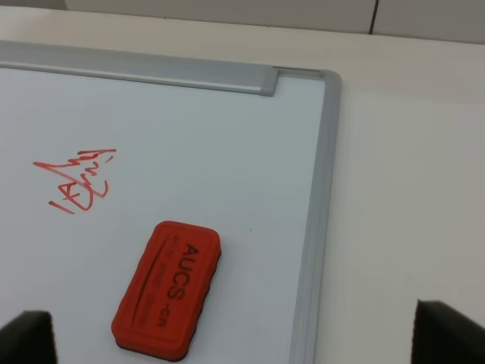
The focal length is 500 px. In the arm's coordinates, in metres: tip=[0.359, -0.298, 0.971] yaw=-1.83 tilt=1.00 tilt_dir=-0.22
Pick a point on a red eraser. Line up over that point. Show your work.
Red eraser: pixel (168, 289)
Spot straight below the gripper: below the picture
Gap right in the picture ~ -0.055 m
Gap up in the picture ~ 0.125 m
Picture right, in the arm's axes = (cos(yaw), sin(yaw)) = (cos(-1.83), sin(-1.83)) = (-0.256, -0.967)
Picture up, in the arm's axes = (-sin(yaw), cos(yaw)) = (0.967, -0.256)
Move = gap right * picture right + gap up * picture up = -0.055 * (-0.256, -0.967) + 0.125 * (0.967, -0.256) = (0.135, 0.021) m
New position = tip + move = (0.359, -0.298) + (0.135, 0.021) = (0.494, -0.277) m
Length of the move = sqrt(0.135**2 + 0.021**2) = 0.137 m
Lined up before the move (within 0.02 m)? 0.137 >= 0.02, so no
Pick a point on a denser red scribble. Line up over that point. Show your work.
Denser red scribble: pixel (76, 197)
Spot straight below the gripper: below the picture
Gap right in the picture ~ -0.152 m
Gap up in the picture ~ 0.239 m
Picture right, in the arm's axes = (cos(yaw), sin(yaw)) = (cos(-1.83), sin(-1.83)) = (-0.256, -0.967)
Picture up, in the arm's axes = (-sin(yaw), cos(yaw)) = (0.967, -0.256)
Move = gap right * picture right + gap up * picture up = -0.152 * (-0.256, -0.967) + 0.239 * (0.967, -0.256) = (0.270, 0.086) m
New position = tip + move = (0.359, -0.298) + (0.270, 0.086) = (0.629, -0.212) m
Length of the move = sqrt(0.270**2 + 0.086**2) = 0.283 m
Lined up before the move (within 0.02 m)? 0.283 >= 0.02, so no
